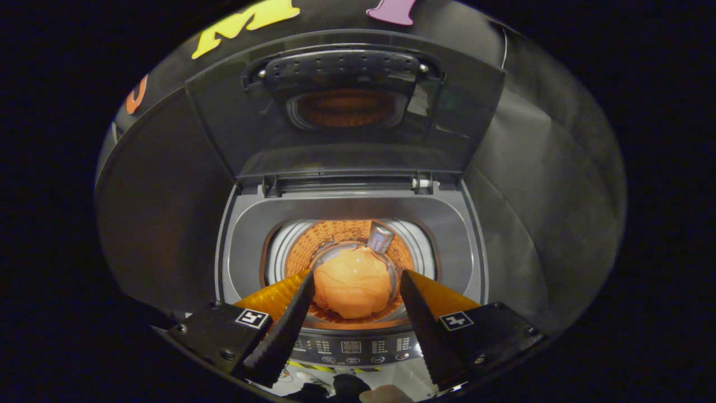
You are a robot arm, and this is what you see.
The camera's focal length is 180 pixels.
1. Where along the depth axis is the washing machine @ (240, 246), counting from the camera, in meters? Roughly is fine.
about 0.20 m
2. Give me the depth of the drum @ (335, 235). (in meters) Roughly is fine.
about 0.28 m
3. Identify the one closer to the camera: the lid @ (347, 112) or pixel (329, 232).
the lid @ (347, 112)
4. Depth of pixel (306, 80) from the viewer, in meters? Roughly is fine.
about 0.13 m
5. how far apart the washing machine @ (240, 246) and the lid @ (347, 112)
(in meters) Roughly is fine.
about 0.23 m
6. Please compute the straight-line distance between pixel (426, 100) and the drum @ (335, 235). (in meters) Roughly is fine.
about 0.25 m
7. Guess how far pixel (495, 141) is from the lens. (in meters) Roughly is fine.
about 0.43 m
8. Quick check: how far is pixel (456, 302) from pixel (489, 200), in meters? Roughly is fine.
about 0.58 m
